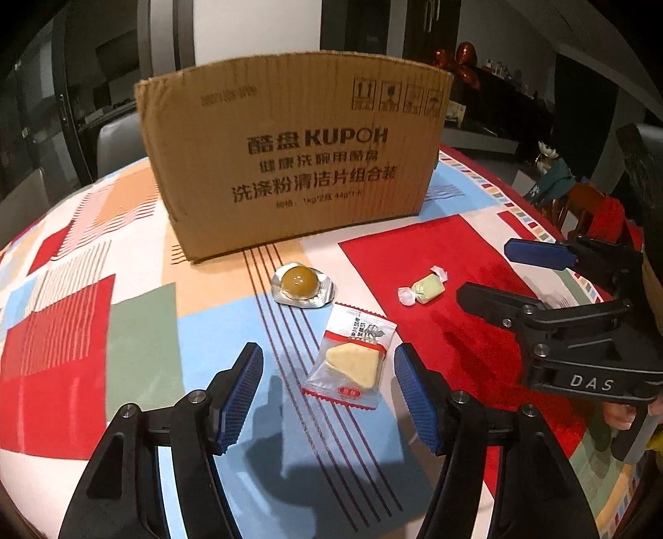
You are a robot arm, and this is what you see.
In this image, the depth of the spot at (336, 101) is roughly 5.3 inches.
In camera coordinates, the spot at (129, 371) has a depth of 5.1 inches.
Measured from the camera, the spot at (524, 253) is 5.8 inches away.
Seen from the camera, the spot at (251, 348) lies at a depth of 4.3 inches.
